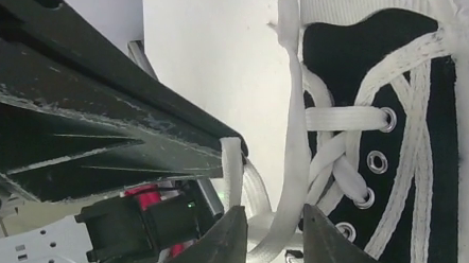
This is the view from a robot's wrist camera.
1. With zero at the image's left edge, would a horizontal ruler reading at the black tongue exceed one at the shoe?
No
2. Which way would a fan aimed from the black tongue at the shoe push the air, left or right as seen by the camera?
Right
